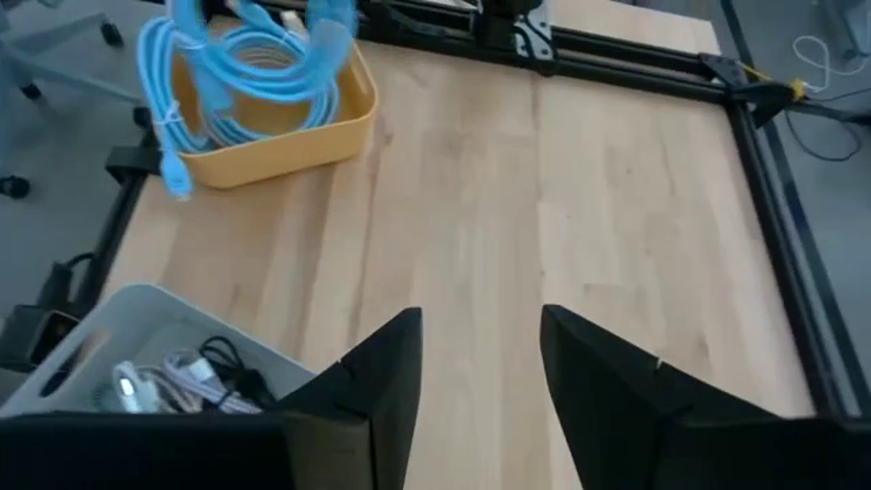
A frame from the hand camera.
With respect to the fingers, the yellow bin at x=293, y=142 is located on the left.
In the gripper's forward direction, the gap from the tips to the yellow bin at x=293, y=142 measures 33.2 centimetres.
